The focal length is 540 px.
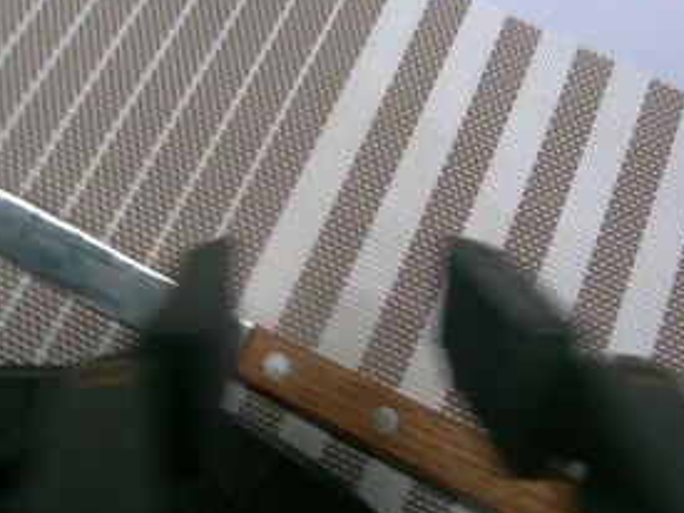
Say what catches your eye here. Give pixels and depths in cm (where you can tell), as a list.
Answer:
- striped placemat [511,125]: 15.6 cm
- knife [244,349]

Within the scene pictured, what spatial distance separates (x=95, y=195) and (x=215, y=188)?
31mm

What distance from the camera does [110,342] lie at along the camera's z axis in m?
0.13

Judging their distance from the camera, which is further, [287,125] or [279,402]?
[287,125]

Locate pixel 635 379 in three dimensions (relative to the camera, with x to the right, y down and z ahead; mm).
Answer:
(35, 15, 69)

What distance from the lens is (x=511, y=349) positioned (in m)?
0.08

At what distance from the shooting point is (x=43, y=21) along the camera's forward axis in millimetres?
142

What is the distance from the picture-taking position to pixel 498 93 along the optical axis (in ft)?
0.52

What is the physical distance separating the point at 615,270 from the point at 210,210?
0.356 feet

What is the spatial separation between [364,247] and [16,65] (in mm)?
107

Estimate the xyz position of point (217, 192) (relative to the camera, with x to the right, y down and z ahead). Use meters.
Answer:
(-0.033, -0.017, 0.139)

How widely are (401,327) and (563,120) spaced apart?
7.6 centimetres

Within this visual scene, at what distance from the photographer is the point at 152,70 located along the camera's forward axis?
14.4 cm

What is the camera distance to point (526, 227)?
150mm

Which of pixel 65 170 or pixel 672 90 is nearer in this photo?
pixel 65 170

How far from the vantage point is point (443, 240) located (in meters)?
0.15

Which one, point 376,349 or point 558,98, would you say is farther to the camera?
point 558,98

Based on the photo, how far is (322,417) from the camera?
122 mm
